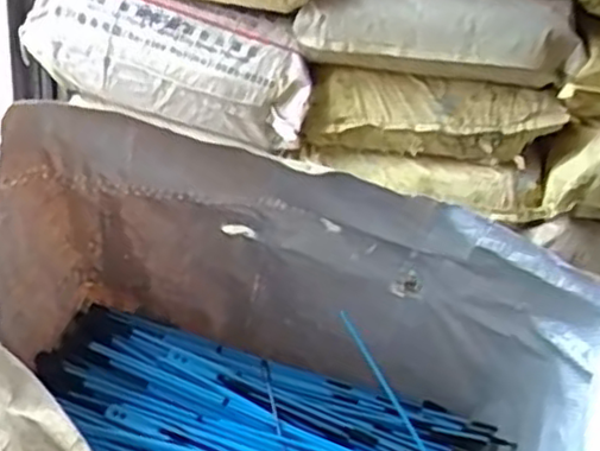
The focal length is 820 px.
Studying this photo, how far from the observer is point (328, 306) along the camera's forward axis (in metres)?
0.643

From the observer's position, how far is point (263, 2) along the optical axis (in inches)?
47.44

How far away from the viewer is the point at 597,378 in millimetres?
530

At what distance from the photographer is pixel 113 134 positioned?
58.2 cm

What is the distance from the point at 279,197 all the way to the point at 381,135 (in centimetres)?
72.5

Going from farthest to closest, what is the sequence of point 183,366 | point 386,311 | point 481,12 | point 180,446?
point 481,12
point 386,311
point 183,366
point 180,446

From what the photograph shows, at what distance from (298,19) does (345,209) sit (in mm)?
695

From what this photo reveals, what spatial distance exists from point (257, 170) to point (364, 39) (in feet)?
2.204

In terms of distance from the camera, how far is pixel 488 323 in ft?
1.950

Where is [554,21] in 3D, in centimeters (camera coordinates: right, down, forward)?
(36.1, -28.9, 120.0)

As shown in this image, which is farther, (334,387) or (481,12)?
(481,12)

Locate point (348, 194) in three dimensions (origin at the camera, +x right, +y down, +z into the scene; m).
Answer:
(0.034, -0.022, 0.579)

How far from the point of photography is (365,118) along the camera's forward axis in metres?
1.288

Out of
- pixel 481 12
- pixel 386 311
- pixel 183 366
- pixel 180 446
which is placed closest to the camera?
pixel 180 446

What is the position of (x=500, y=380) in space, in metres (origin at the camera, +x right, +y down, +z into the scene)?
(0.151, 0.117, 0.622)

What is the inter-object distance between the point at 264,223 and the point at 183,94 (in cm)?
69.0

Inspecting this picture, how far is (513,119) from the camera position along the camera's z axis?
4.063 ft

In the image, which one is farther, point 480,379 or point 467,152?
point 467,152

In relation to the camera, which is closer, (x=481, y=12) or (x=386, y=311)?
(x=386, y=311)

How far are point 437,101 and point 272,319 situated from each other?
2.338 feet

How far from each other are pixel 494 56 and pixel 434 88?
0.348 feet

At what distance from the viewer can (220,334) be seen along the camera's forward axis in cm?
70.2

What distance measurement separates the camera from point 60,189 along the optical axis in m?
0.598
